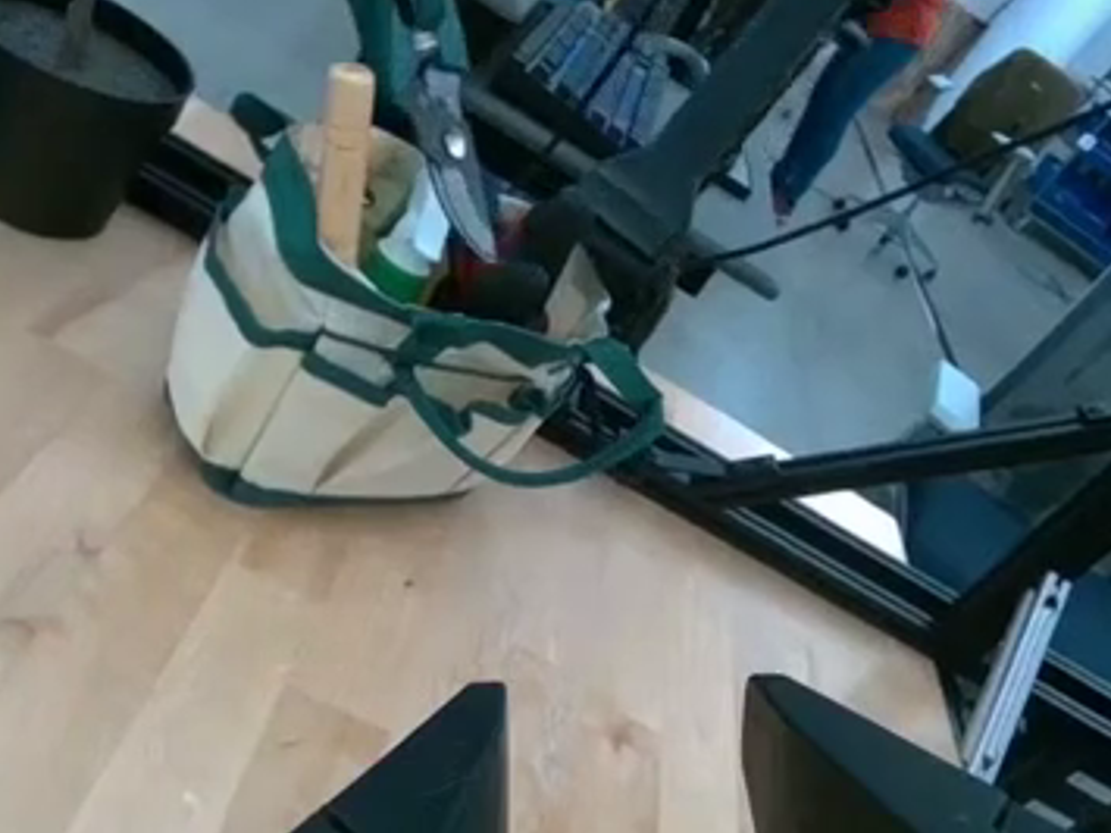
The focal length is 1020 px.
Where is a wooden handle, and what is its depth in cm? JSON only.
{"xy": [352, 86], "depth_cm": 36.0}
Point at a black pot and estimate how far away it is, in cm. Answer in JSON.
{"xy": [54, 133], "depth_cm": 49.9}
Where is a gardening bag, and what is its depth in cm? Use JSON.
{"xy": [352, 399], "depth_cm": 43.8}
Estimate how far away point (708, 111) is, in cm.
58.5
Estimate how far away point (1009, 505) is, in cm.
195.0
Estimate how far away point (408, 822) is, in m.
0.07
